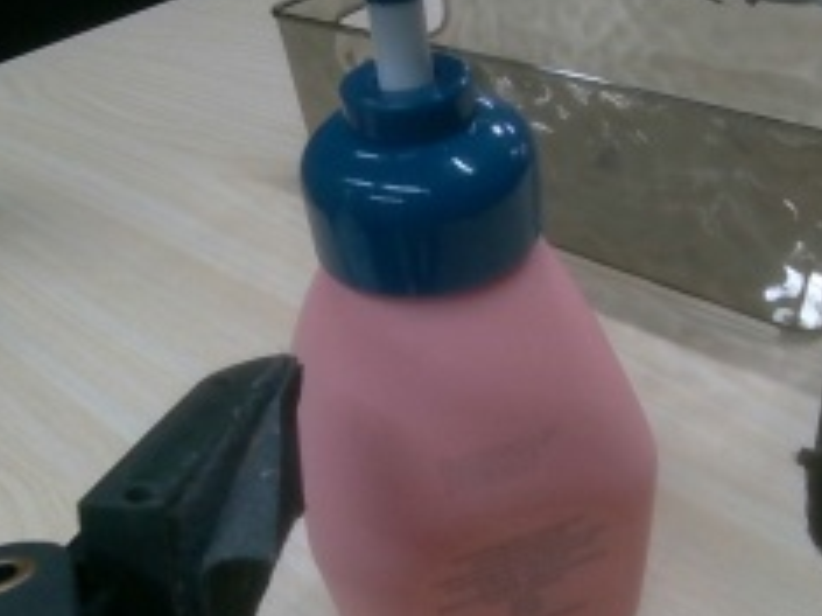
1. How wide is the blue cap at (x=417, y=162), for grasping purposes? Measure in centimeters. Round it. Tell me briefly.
Just about 3 centimeters.
